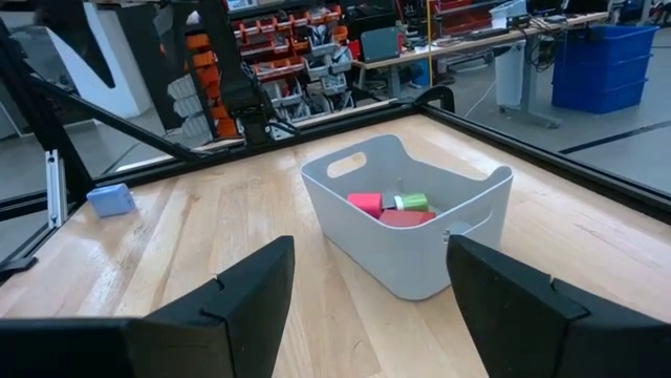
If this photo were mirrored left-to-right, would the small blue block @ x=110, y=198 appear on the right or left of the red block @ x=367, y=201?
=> Right
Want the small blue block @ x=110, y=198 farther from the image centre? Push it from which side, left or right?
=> Right
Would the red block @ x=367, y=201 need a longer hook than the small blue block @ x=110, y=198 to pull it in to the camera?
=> No
